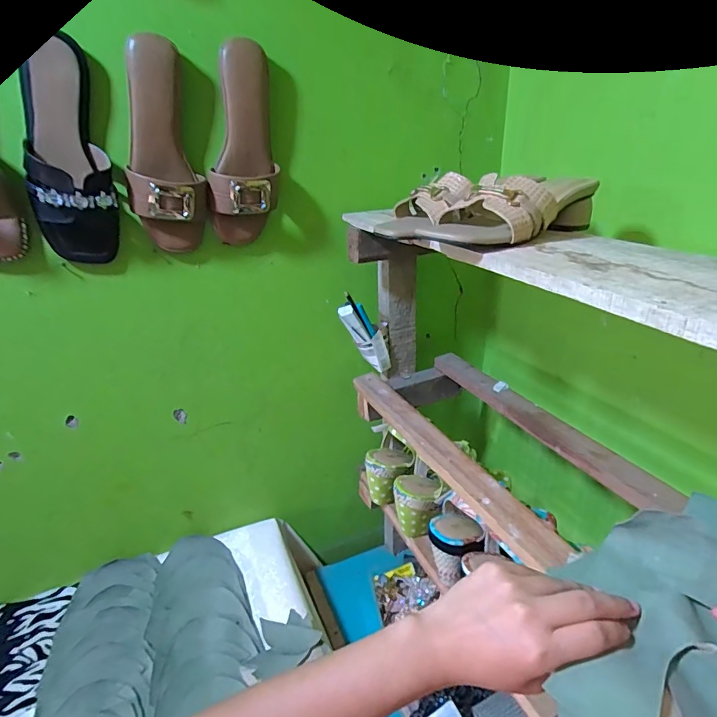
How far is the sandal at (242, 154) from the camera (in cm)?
61.2
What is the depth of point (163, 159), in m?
0.558
